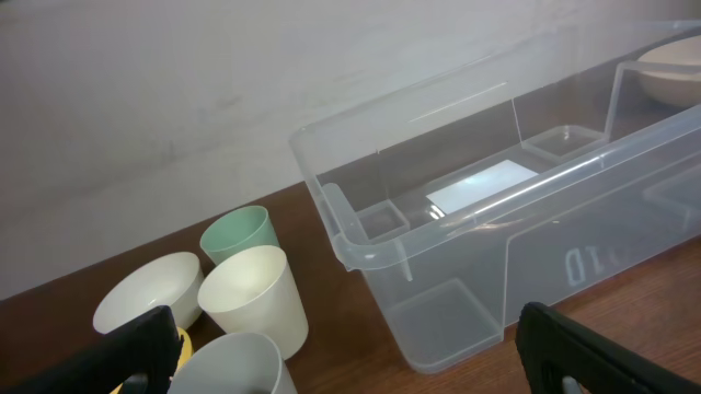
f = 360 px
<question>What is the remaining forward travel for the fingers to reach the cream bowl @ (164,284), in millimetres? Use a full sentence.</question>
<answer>The fingertips would draw even with the cream bowl @ (164,284) after a forward move of 277 mm.</answer>
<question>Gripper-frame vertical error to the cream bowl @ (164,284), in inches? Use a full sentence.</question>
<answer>For the arm to point straight at the cream bowl @ (164,284), its up/down shift in gripper coordinates is 8.6 in down.</answer>
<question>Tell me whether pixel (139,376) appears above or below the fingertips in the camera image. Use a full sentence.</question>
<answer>In the camera image, pixel (139,376) is below the fingertips.</answer>
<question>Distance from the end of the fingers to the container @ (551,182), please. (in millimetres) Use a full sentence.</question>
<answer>The straight-line distance between the gripper tips and the container @ (551,182) is 151 mm.</answer>
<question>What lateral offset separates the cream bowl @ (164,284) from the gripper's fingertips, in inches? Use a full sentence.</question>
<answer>Measured left/right from the fingertips, the cream bowl @ (164,284) sits 9.2 in left.</answer>
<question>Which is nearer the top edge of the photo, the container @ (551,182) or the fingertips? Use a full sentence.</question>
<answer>The container @ (551,182) is closer to the top edge than the fingertips.</answer>
